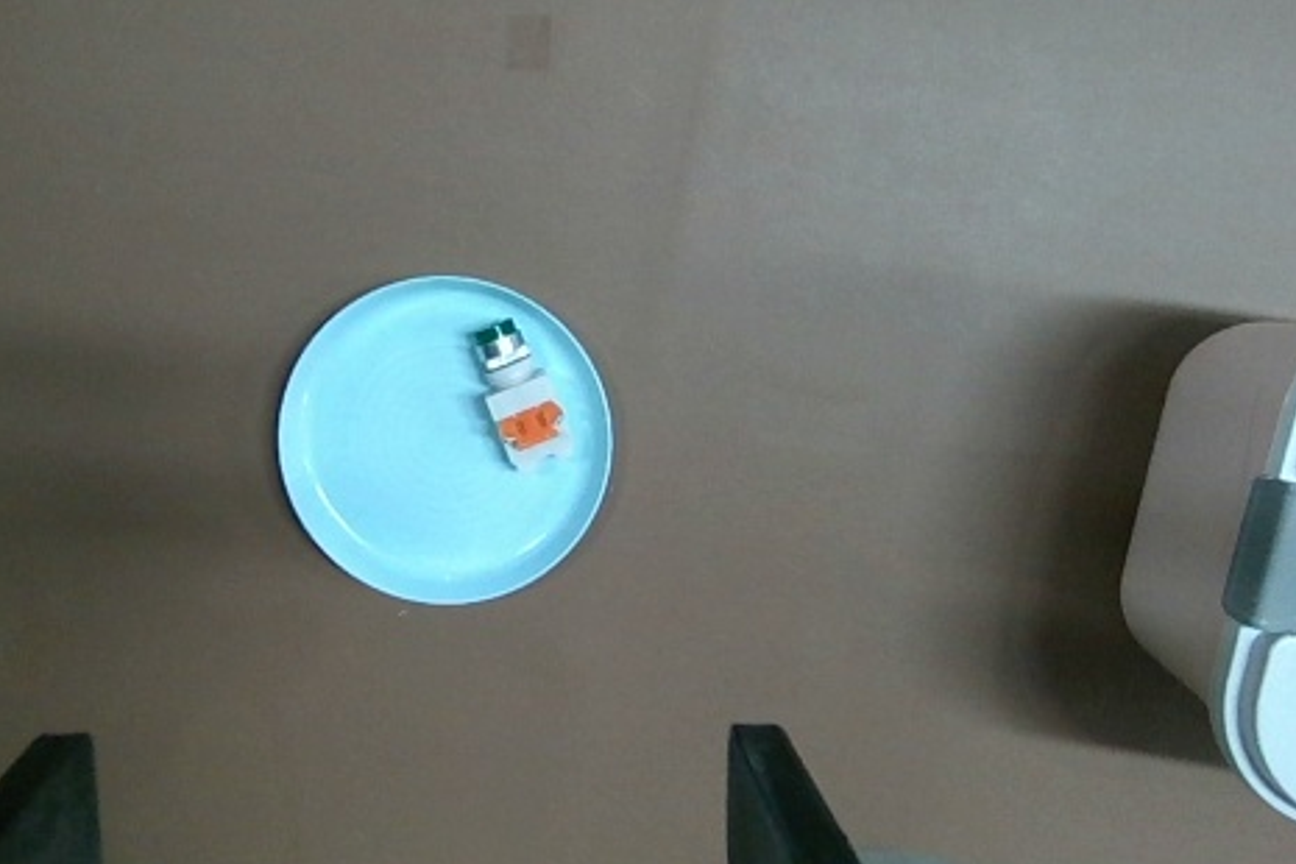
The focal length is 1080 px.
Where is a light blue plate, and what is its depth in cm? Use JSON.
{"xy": [408, 491], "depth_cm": 61.3}
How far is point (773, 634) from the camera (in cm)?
61.9
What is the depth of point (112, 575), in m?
0.63
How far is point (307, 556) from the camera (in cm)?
62.2
